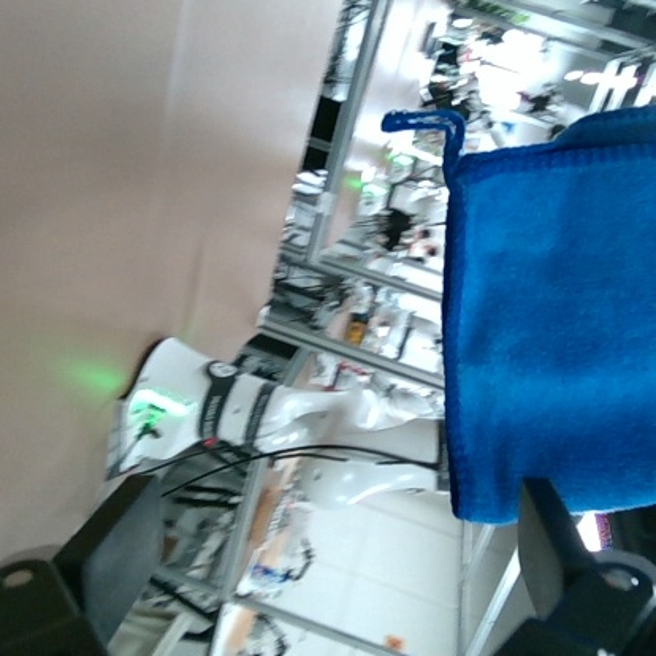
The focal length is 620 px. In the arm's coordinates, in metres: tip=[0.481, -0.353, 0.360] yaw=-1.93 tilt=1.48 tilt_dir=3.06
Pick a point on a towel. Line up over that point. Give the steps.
Towel: pixel (620, 324)
Where the gripper would land: left of the picture
Gap right in the picture ≈ 0.073 m
Gap up in the picture ≈ 0.003 m
Picture right, in the arm's axes = (cos(yaw), sin(yaw)) = (cos(-1.93), sin(-1.93)) = (-0.352, -0.936)
Picture up, in the arm's axes = (-sin(yaw), cos(yaw)) = (0.936, -0.352)
Move = gap right * picture right + gap up * picture up = 0.073 * (-0.352, -0.936) + 0.003 * (0.936, -0.352) = (-0.023, -0.069) m
New position = tip + move = (0.481, -0.353) + (-0.023, -0.069) = (0.458, -0.422) m
Length of the move = sqrt((-0.023)^2 + (-0.069)^2) = 0.073 m
Already lined up (within 0.02 m)? 0.073 >= 0.02, so no
